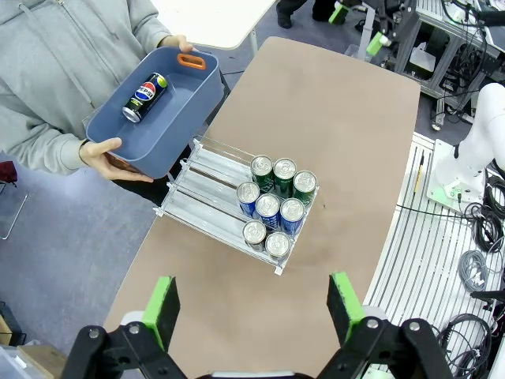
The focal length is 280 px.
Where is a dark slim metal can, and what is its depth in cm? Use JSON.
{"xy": [262, 166], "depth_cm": 63.1}
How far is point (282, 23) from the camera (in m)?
2.22
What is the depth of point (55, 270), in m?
1.65
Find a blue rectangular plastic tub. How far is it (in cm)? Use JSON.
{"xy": [179, 118], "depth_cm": 52.5}
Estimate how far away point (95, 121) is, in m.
0.53
